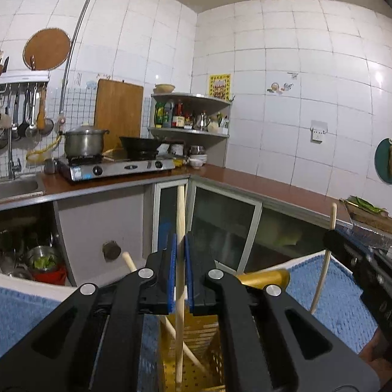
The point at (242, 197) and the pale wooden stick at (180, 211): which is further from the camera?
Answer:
Seen from the camera, of the point at (242, 197) and the pale wooden stick at (180, 211) the further one is the point at (242, 197).
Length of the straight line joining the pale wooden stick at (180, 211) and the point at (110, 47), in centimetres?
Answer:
Measured point to point, the pale wooden stick at (180, 211) and the point at (110, 47) are 161.8 cm apart.
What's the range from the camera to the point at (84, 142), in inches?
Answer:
The depth of the point at (84, 142) is 32.9 in.
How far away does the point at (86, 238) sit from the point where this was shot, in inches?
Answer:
The point at (86, 238) is at a depth of 33.9 in.
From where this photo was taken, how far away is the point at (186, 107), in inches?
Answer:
From where the picture was taken, the point at (186, 107) is about 62.3 in away.
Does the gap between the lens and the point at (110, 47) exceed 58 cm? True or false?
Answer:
True.
